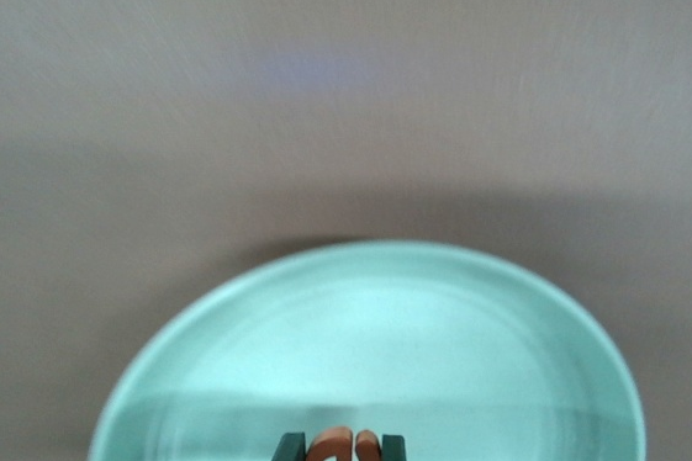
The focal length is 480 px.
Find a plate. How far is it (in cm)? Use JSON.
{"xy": [438, 344], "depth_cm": 17.8}
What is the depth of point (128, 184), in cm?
15.5
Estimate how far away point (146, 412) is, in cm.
15.8
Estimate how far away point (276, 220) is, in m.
0.163
